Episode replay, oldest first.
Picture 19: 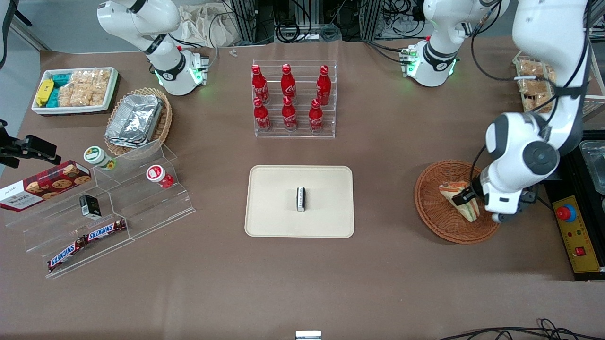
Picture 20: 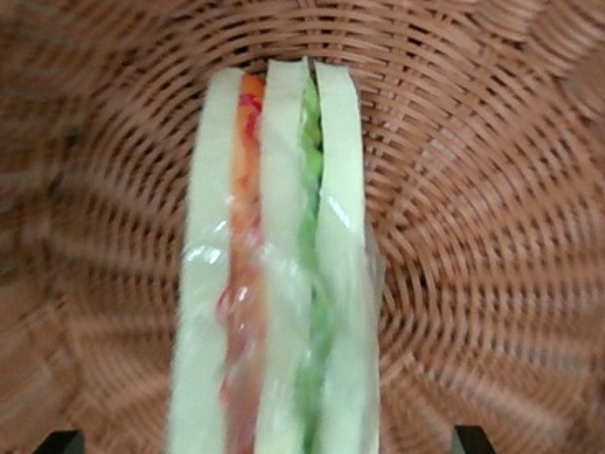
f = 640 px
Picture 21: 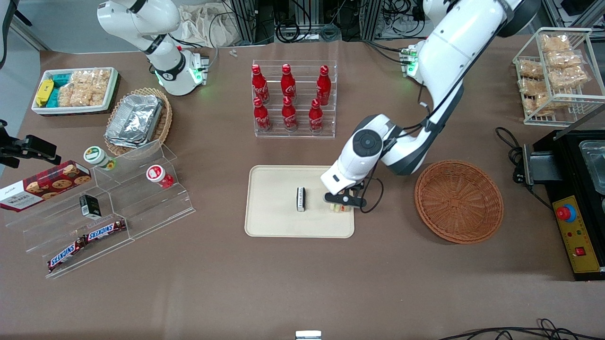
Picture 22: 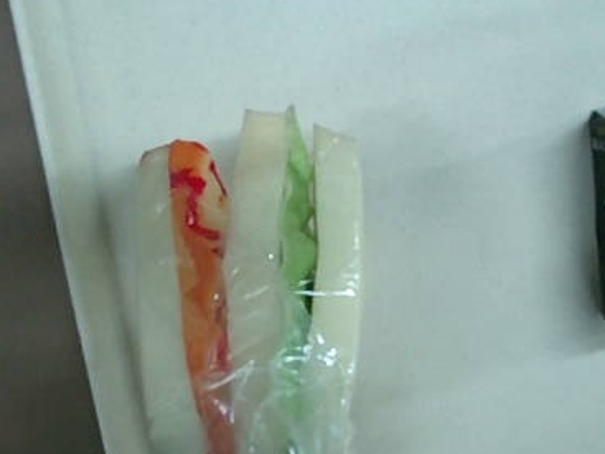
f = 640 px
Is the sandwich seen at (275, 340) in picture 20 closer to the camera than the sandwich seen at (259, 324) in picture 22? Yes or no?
No.

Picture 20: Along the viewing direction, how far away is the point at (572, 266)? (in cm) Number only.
22.1

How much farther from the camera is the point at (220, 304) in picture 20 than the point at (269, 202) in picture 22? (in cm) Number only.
3.1

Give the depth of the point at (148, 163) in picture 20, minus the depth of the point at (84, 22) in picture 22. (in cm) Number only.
3.2

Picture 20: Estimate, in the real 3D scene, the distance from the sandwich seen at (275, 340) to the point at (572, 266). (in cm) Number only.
12.1

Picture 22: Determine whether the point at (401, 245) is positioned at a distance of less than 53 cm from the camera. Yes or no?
Yes.

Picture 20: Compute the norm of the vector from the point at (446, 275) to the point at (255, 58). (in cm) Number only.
10.1

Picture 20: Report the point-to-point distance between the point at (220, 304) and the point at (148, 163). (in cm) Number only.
9.2

